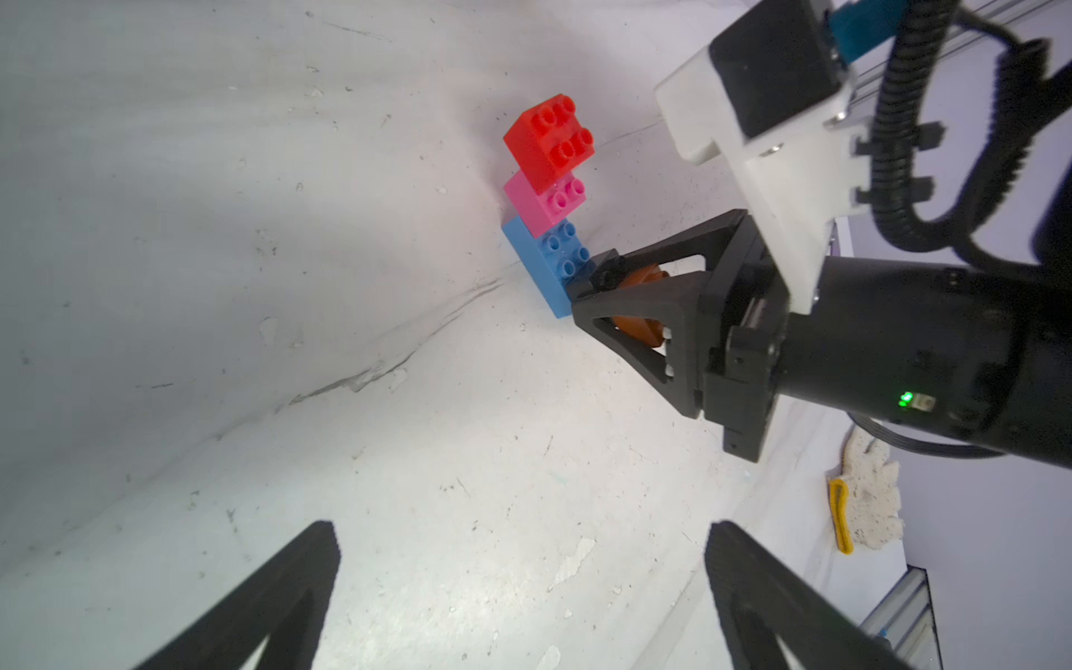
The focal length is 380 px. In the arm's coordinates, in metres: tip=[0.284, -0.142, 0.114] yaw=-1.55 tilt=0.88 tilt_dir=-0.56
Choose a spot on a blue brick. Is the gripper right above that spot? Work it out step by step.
Blue brick: pixel (553, 257)
Going straight down, the gripper lands at: (412, 490)
Error right in the image ≈ 0.067 m
Error up in the image ≈ 0.117 m
Image right, in the arm's axes = (cos(yaw), sin(yaw)) = (cos(-1.55), sin(-1.55)) = (0.021, -1.000)
Image up, in the arm's axes = (-sin(yaw), cos(yaw)) = (1.000, 0.021)
Move = error right × image right + error up × image up = 0.067 × (0.021, -1.000) + 0.117 × (1.000, 0.021) = (0.118, -0.065) m
Goal = tip + move = (0.284, -0.142) + (0.118, -0.065) = (0.402, -0.207) m
Length of the move = √(0.118² + (-0.065)²) = 0.135 m
Lined up (within 0.02 m)? 0.135 ≥ 0.02, so no
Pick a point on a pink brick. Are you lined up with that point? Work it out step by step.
Pink brick: pixel (541, 210)
Going straight down, the gripper lands at: (412, 490)
Error right in the image ≈ 0.050 m
Error up in the image ≈ 0.133 m
Image right, in the arm's axes = (cos(yaw), sin(yaw)) = (cos(-1.55), sin(-1.55)) = (0.021, -1.000)
Image up, in the arm's axes = (-sin(yaw), cos(yaw)) = (1.000, 0.021)
Move = error right × image right + error up × image up = 0.050 × (0.021, -1.000) + 0.133 × (1.000, 0.021) = (0.134, -0.047) m
Goal = tip + move = (0.284, -0.142) + (0.134, -0.047) = (0.418, -0.189) m
Length of the move = √(0.134² + (-0.047)²) = 0.142 m
Lined up (within 0.02 m)? 0.142 ≥ 0.02, so no
